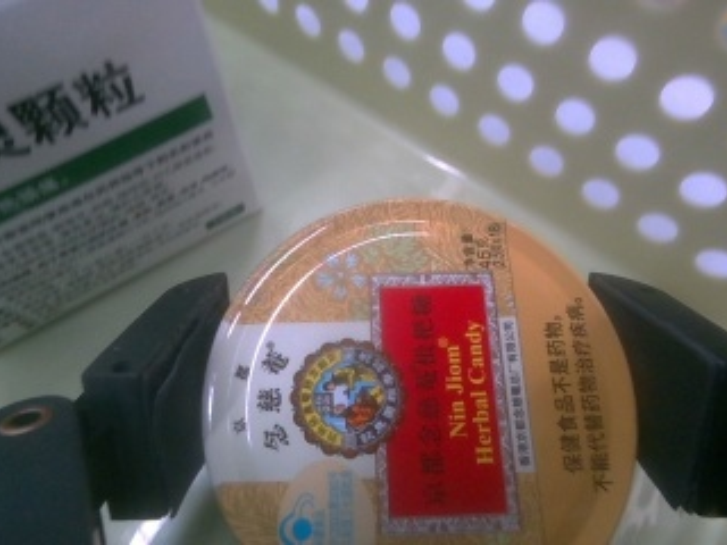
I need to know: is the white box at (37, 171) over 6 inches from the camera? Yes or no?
no

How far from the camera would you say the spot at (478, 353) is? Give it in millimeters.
74 millimeters.

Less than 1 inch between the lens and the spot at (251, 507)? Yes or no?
no

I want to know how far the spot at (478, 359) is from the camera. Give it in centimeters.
7.4 centimeters, roughly.

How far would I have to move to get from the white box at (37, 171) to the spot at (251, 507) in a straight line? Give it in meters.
About 0.065 meters, straight-line.

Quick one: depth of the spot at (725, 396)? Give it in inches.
The camera is 2.6 inches from the spot at (725, 396).

